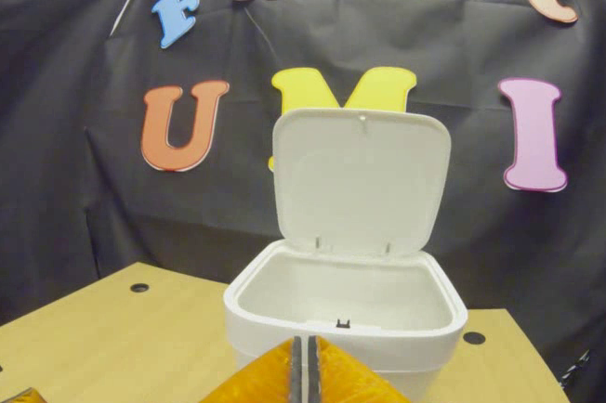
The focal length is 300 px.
> Find the lid in the camera frame (x right, y down, z forward) and report its coordinates in cm.
(5.5, -7.1, 33.8)
